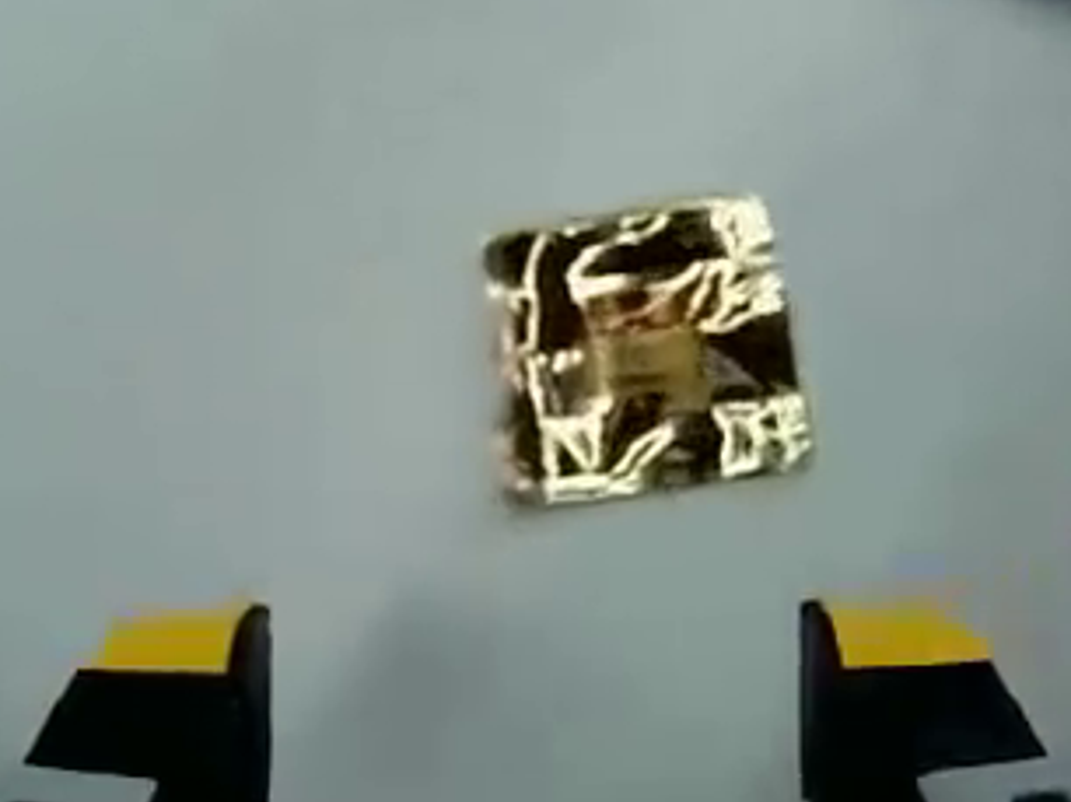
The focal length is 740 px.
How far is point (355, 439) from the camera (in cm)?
16.1
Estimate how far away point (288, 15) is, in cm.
21.6
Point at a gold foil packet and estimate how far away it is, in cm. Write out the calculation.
Position in the image: (645, 323)
Opposite edges: (505, 374), (788, 327)
Apparent size = sqrt((788 - 505)^2 + (374 - 327)^2) = 287 px
True size: about 6.1 cm
Depth = focal length * true size / apparent size = 740 * 6.1 / 287 = 15.7 cm
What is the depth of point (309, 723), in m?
0.139
